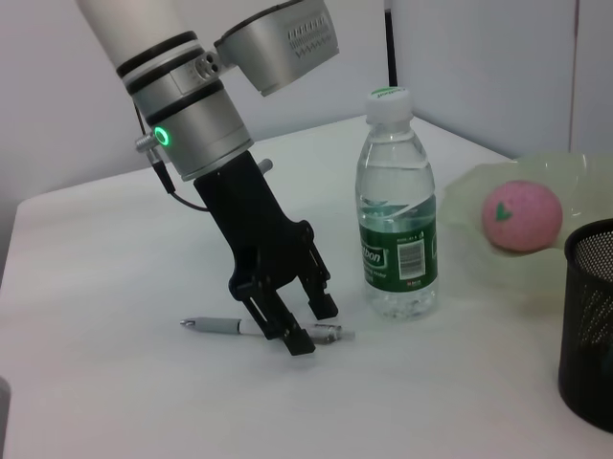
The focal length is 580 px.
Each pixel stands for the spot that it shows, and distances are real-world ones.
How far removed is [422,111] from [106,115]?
480 mm

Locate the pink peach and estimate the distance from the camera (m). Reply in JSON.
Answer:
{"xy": [520, 215], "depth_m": 0.504}

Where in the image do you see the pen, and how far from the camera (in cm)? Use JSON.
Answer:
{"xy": [226, 326], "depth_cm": 48.0}

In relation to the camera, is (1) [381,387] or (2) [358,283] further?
(2) [358,283]

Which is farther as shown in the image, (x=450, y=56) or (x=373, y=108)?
(x=450, y=56)

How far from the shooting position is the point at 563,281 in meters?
0.445

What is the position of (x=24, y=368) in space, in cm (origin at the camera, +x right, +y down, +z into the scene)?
(-23.4, 11.2, 47.5)

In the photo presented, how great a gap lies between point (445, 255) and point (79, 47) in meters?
0.582

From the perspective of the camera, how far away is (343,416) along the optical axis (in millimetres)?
383

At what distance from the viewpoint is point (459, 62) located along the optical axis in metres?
0.788

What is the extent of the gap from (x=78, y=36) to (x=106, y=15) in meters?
0.514

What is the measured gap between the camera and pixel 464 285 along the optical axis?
500mm

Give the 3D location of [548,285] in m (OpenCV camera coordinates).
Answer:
(0.182, 0.042, 0.454)

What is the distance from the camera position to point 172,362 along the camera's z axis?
1.496ft

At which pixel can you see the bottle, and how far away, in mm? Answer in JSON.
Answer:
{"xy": [397, 220], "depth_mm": 421}

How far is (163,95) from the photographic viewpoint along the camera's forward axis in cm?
35.7

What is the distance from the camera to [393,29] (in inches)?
36.76

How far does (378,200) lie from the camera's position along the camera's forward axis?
42.0cm

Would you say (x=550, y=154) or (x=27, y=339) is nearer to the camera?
(x=27, y=339)

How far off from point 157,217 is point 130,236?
5.2 cm
